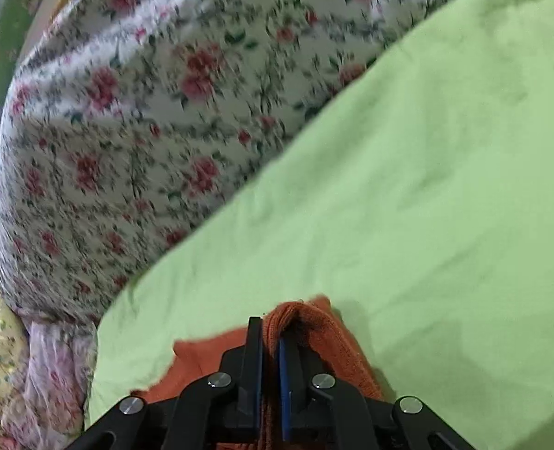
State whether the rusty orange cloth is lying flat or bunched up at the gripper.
The cloth is bunched up at the gripper.
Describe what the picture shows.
A black gripper is over a rusty orange cloth on a light green fabric surface, with floral-patterned fabric behind it.
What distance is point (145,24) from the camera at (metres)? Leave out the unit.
0.181
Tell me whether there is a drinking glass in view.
No, there isn't.
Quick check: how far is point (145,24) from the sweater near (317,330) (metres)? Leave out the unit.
0.261
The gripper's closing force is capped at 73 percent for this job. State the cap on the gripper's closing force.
The closing force is capped at 73 percent.
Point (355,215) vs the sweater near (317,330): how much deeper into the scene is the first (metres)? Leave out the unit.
0.066
